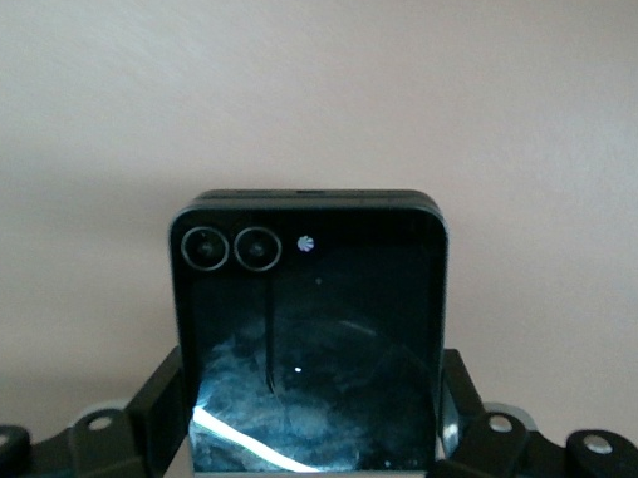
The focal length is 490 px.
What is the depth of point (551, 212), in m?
0.31
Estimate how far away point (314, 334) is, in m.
0.13
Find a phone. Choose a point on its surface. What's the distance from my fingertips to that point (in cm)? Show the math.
Where the fingertips would meet: pixel (316, 366), depth ≈ 16.4 cm
Phone: pixel (310, 292), depth ≈ 12.6 cm
Forward = object depth - fingertip depth = 12.6 - 16.4 = -3.8 cm
Right of the fingertips ≈ 0.1 cm
Down from the fingertips ≈ -3.4 cm
Distance = sqrt(forward^2 + right^2 + down^2) = sqrt((-3.8)^2 + 0.1^2 + (-3.4)^2) = 5.1 cm
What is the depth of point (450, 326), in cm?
30.2
